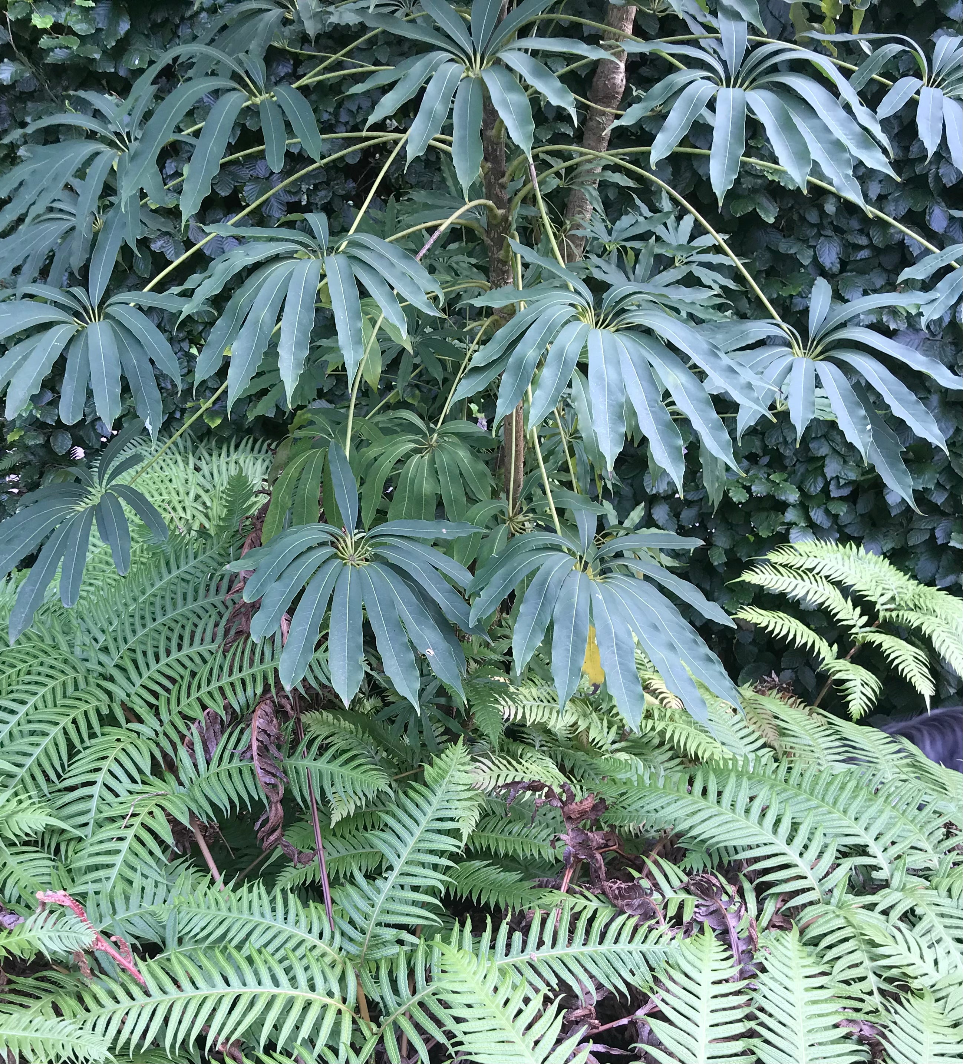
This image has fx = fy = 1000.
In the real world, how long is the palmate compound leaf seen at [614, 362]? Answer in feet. about 1.2 feet
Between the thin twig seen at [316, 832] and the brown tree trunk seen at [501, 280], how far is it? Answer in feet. about 3.1 feet
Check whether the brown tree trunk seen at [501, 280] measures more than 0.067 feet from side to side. yes
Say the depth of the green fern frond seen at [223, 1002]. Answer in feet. about 3.8 feet
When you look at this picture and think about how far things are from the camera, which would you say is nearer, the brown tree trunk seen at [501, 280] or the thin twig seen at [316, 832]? the thin twig
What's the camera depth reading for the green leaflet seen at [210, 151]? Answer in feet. about 4.4 feet
